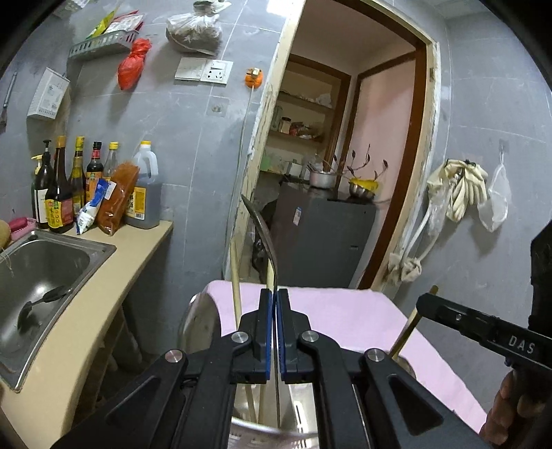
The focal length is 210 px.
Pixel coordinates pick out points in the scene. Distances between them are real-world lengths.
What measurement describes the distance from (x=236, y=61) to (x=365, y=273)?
1.105 metres

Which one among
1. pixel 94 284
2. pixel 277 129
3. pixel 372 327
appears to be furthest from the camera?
pixel 277 129

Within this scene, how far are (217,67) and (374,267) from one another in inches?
42.67

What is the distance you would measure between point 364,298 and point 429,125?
2.747ft

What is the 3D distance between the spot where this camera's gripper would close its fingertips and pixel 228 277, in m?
0.666

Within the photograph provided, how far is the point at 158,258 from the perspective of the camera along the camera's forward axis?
0.676 meters

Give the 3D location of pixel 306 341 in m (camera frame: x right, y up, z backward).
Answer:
(0.013, -0.039, -0.075)

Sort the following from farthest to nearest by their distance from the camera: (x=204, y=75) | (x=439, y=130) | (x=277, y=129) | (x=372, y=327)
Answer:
(x=277, y=129)
(x=439, y=130)
(x=204, y=75)
(x=372, y=327)

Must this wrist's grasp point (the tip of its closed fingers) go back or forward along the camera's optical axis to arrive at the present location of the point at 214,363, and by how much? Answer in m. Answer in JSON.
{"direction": "back", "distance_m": 0.067}

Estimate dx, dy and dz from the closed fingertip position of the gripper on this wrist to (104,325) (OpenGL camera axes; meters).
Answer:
(-0.249, -0.091, -0.090)

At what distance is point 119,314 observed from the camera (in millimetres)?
578

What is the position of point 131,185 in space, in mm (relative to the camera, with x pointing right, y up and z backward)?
(-384, 150, -469)

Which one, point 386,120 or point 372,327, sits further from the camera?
point 386,120

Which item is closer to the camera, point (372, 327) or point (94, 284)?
point (94, 284)

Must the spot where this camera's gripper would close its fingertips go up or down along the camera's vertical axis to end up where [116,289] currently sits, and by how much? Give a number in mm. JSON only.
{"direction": "down", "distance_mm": 52}

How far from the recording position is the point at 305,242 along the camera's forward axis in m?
1.166

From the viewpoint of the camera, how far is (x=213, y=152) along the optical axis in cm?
58.7

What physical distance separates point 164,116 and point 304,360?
2.292ft

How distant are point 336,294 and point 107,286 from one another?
0.484 meters

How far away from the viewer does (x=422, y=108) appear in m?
0.670

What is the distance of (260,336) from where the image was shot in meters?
0.081

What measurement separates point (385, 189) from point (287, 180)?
0.886 meters

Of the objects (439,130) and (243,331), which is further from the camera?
(439,130)

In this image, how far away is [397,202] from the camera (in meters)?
0.873

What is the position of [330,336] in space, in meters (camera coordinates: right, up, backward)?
(0.100, -0.165, -0.334)

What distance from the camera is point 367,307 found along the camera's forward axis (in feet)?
1.467

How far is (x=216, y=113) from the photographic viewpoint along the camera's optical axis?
1.768 ft
